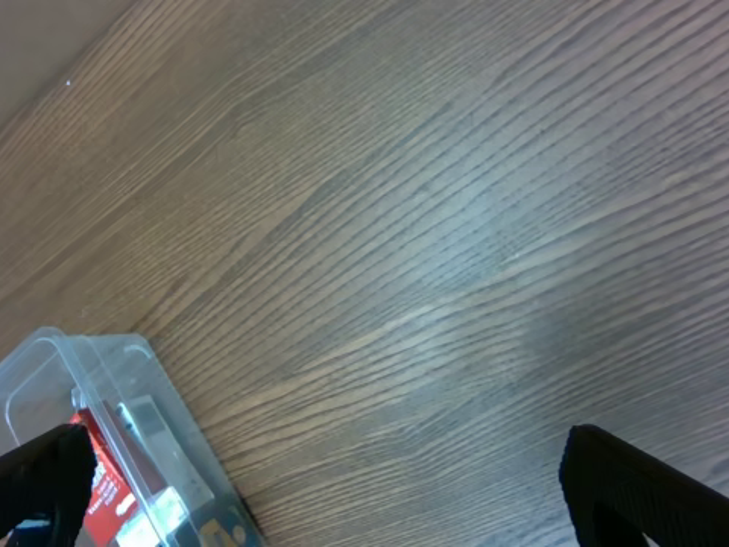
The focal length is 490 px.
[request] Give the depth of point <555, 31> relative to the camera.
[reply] approx. 34.6 centimeters
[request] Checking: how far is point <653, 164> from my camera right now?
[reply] approx. 33.0 centimeters
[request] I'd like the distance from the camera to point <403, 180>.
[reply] approx. 37.5 centimeters
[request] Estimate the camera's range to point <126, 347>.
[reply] approx. 40.4 centimeters
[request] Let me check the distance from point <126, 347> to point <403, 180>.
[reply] approx. 26.8 centimeters
